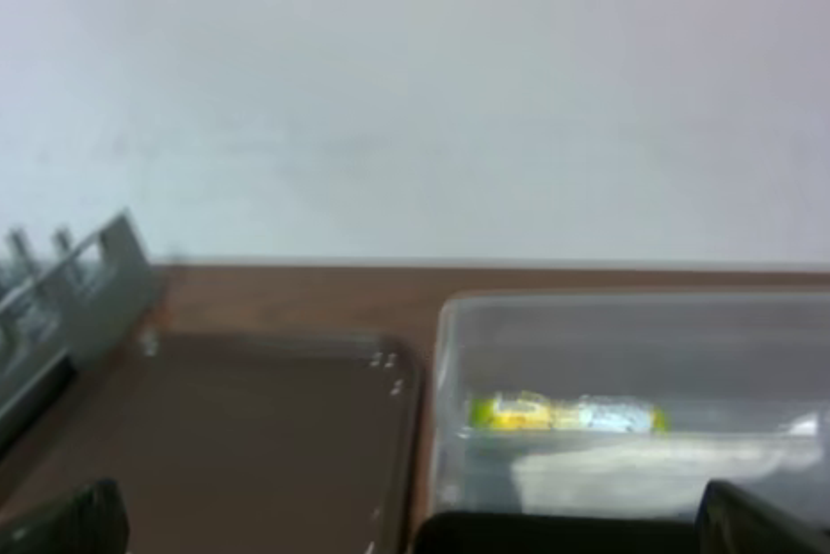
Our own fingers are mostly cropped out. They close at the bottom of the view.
Give me the fingertip distance to the dark brown serving tray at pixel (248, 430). No need to be exact. -> ~38 centimetres
